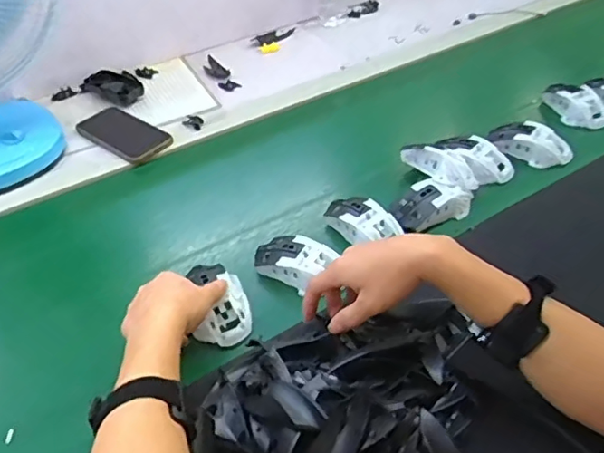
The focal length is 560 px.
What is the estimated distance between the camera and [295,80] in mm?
1037

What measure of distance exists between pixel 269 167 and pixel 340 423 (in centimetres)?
43.1

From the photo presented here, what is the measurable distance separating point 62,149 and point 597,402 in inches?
30.88

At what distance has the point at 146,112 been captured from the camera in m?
0.928

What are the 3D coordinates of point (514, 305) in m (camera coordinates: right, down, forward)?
(0.182, 0.068, 0.470)

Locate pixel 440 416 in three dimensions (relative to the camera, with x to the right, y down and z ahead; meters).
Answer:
(0.125, 0.171, 0.500)

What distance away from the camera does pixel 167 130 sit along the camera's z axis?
88.2 centimetres

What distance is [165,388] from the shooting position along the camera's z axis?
0.402 metres

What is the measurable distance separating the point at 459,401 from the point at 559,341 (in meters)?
0.105

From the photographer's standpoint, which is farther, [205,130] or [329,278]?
[205,130]

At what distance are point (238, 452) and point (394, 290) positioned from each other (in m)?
0.188

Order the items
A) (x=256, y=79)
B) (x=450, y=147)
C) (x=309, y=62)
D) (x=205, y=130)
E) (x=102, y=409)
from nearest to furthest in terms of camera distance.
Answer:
1. (x=102, y=409)
2. (x=450, y=147)
3. (x=205, y=130)
4. (x=256, y=79)
5. (x=309, y=62)

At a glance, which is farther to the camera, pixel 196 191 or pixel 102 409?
pixel 196 191

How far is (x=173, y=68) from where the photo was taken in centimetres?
103.9

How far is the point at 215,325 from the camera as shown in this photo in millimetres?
595

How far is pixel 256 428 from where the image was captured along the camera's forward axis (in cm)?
49.6

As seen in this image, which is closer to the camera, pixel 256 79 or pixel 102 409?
pixel 102 409

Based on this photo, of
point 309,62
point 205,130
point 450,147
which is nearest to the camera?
point 450,147

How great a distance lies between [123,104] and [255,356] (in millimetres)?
575

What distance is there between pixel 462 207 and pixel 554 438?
31.0cm

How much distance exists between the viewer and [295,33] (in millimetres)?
1149

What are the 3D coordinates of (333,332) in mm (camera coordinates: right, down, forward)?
(31, 104, 545)

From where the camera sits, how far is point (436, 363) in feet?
1.680
